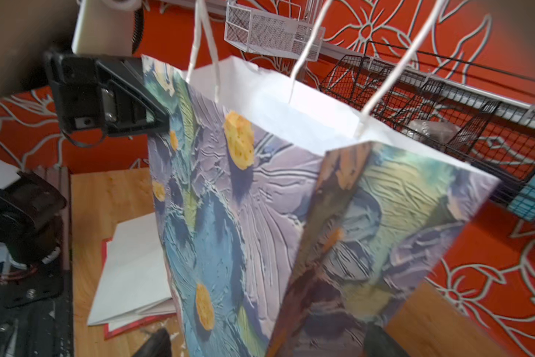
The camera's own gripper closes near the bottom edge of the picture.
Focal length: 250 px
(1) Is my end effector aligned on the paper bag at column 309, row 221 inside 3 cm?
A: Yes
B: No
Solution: B
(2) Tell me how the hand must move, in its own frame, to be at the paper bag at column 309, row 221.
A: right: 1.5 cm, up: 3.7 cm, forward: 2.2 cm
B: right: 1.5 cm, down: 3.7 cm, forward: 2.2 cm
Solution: A
